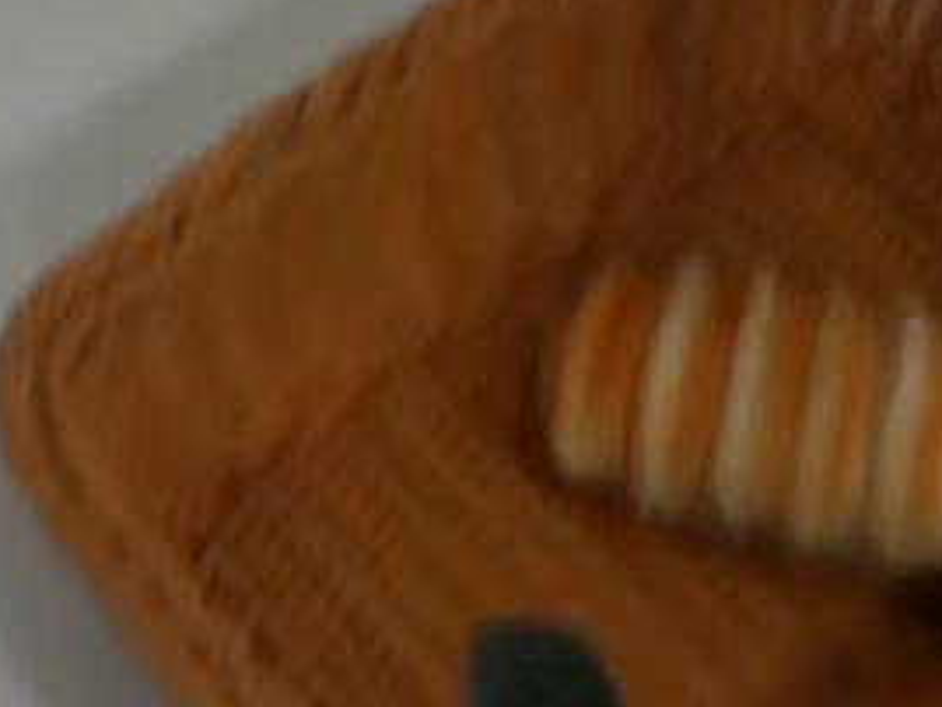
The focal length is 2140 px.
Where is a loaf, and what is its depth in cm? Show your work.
Pixel: (796, 411)
Endpoints: (889, 567), (934, 312)
Span in the image = sqrt((934 - 889)^2 + (567 - 312)^2) = 259 px
Physical span: about 5.4 cm
Depth = focal length * physical span / span in the image = 2140 * 5.4 / 259 = 44.6 cm
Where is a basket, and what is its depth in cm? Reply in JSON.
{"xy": [796, 43], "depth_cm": 52.2}
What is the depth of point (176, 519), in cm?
46.9
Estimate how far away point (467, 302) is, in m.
0.498
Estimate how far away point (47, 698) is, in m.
0.471
